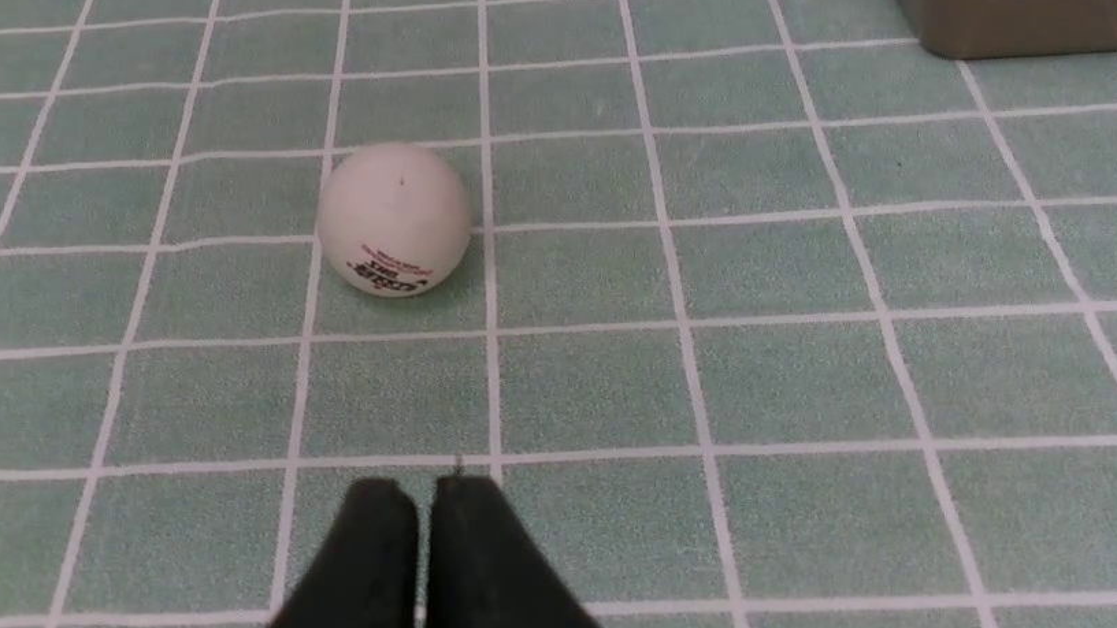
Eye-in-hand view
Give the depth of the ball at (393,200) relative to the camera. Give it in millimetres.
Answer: The camera is 308 mm from the ball at (393,200).
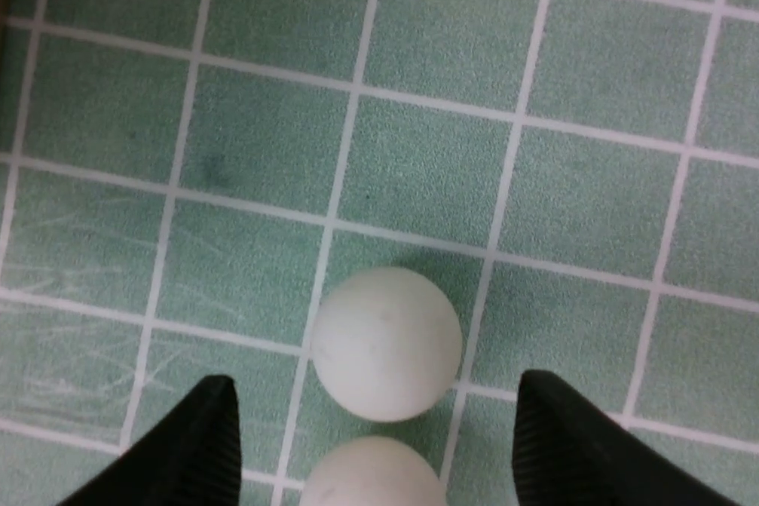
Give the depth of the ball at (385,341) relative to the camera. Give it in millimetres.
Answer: The camera is 167 mm from the ball at (385,341).
